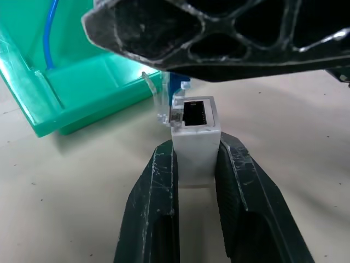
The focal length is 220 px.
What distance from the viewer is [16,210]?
101mm

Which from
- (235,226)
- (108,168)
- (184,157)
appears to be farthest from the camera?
(108,168)

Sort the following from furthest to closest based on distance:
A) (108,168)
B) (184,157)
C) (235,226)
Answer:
(108,168), (184,157), (235,226)

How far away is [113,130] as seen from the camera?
138 millimetres

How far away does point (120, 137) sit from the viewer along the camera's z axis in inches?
5.25

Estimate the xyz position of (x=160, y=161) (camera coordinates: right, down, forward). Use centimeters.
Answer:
(-0.5, 1.0, 7.2)

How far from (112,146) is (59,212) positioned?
0.144ft

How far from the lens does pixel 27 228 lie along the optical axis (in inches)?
3.72

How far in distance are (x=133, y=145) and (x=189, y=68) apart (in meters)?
0.076

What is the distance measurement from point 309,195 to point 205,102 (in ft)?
0.221

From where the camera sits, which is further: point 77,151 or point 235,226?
point 77,151

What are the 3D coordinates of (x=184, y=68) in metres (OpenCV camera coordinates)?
(0.003, -0.018, 0.063)

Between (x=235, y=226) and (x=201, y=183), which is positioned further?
(x=201, y=183)

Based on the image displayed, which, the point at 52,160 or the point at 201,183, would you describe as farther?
the point at 52,160

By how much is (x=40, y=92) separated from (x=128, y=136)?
0.174ft

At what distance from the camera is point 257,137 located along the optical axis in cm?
12.8

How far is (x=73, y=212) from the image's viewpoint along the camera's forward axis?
3.91 inches

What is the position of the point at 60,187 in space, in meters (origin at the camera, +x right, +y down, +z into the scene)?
(-0.058, 0.029, 0.110)

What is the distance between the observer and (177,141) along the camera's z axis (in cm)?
7.9

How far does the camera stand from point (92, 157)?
12.3 cm

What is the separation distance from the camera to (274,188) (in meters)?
0.063

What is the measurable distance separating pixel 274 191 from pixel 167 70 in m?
0.047
